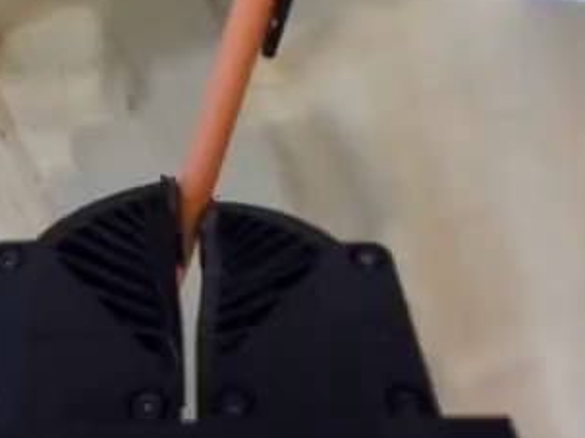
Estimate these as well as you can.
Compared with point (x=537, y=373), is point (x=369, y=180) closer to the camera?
yes
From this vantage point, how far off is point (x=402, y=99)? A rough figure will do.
Depth: 12 inches.
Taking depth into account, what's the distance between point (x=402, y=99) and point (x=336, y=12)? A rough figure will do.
That's roughly 2 inches.
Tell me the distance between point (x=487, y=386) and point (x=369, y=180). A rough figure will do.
Close to 6 inches.
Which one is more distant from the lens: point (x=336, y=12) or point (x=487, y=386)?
Farther: point (x=487, y=386)
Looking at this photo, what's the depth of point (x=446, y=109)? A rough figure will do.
Estimated at 13 inches.
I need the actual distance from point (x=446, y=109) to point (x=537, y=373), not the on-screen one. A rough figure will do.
Looks like 6 inches.
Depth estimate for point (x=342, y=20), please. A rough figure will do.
11 inches, roughly.
